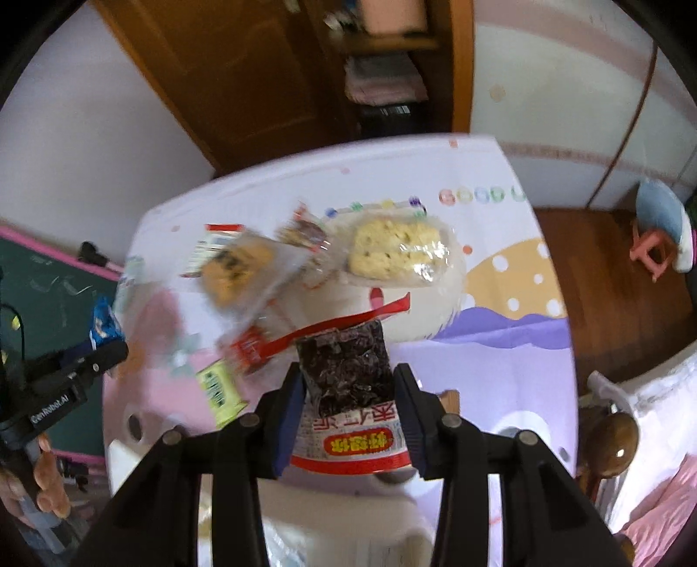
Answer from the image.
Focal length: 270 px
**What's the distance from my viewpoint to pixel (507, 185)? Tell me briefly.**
25.9 centimeters from the camera.

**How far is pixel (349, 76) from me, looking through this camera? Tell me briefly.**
Around 74.7 centimeters.

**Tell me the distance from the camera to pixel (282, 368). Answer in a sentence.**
That's 24.1 centimeters.

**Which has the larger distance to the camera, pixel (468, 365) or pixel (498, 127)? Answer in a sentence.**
I think pixel (498, 127).

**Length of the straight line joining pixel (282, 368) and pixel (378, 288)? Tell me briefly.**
Somewhere around 11.8 centimeters.

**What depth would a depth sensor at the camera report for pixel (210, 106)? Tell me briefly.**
97.5 centimeters from the camera.

